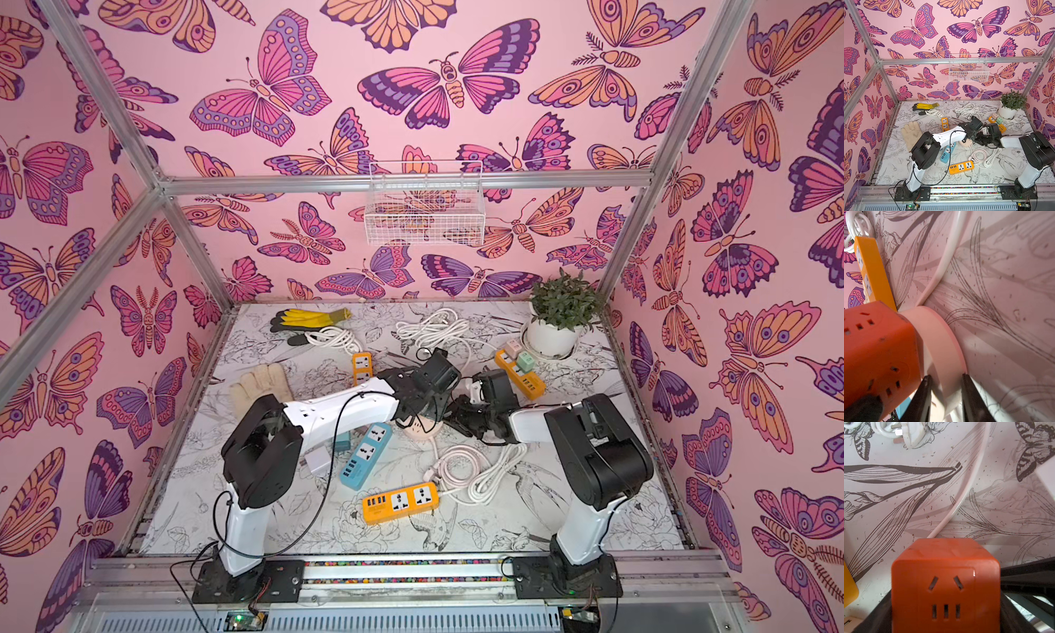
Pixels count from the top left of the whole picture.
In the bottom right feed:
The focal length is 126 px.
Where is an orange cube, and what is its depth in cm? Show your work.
Pixel: (946, 583)
Opposite edges: (891, 585), (1000, 585)
Size in pixels = 1000 - 891 = 109 px
Actual size ≈ 5.7 cm
Depth = focal length · actual size / size in pixels = 126 · 5.7 / 109 = 6.6 cm
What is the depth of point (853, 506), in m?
0.18
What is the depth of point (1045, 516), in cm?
15.7
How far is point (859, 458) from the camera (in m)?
0.19
